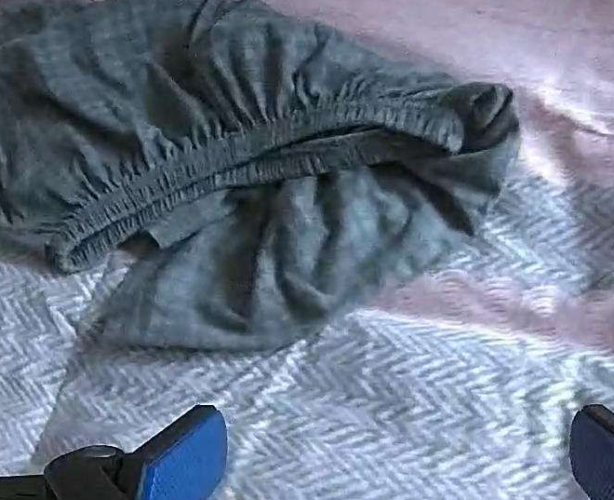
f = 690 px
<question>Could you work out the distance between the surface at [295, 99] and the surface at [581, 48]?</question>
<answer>About 18.3 cm apart.</answer>
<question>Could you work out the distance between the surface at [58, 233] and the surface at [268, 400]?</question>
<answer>About 18.0 cm apart.</answer>
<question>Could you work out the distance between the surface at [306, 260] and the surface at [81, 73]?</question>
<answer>About 22.3 cm apart.</answer>
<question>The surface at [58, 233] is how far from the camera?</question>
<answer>I'd say 41.8 cm.</answer>
